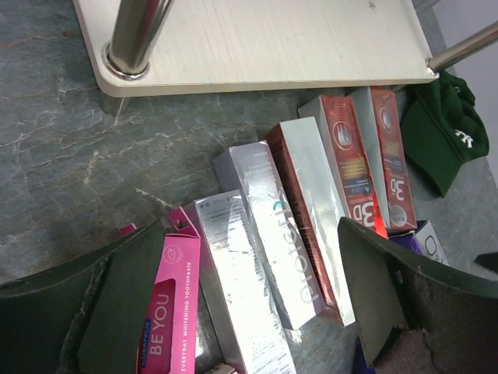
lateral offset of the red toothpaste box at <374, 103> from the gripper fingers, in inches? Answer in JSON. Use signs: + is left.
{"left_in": -6.4}
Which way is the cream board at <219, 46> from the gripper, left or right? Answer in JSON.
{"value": "left"}
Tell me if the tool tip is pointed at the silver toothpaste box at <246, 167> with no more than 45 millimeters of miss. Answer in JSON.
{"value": false}
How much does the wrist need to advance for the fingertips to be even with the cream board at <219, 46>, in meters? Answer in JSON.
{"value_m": 0.171}
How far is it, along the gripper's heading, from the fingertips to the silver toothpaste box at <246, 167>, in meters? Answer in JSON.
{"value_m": 0.107}
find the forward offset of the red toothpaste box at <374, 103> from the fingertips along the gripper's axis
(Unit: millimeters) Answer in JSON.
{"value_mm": 259}
